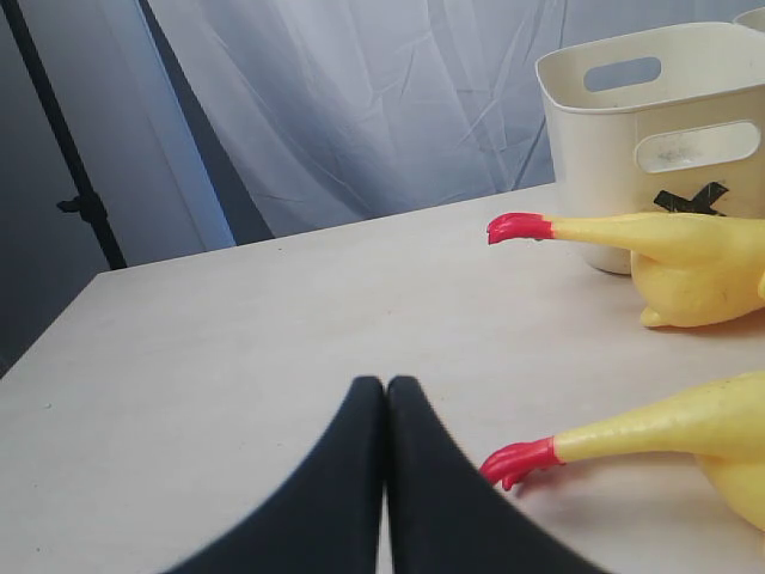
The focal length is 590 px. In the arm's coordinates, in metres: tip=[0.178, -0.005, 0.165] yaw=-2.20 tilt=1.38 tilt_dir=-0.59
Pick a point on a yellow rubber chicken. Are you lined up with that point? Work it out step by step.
Yellow rubber chicken: pixel (697, 263)
Going straight down, the gripper lands: below the picture
Error right in the picture ≈ 0.175 m
Error up in the picture ≈ 0.237 m
Picture right, in the arm's axes = (cos(yaw), sin(yaw)) = (cos(-2.20), sin(-2.20)) = (-0.589, -0.808)
Picture up, in the arm's axes = (-sin(yaw), cos(yaw)) = (0.808, -0.589)
Move = error right × picture right + error up × picture up = 0.175 × (-0.589, -0.808) + 0.237 × (0.808, -0.589) = (0.088, -0.281) m
Goal = tip + move = (0.178, -0.005) + (0.088, -0.281) = (0.266, -0.286) m
Distance to move = √(0.088² + (-0.281)²) = 0.294 m
Lined up (within 0.02 m)? 0.294 ≥ 0.02, so no
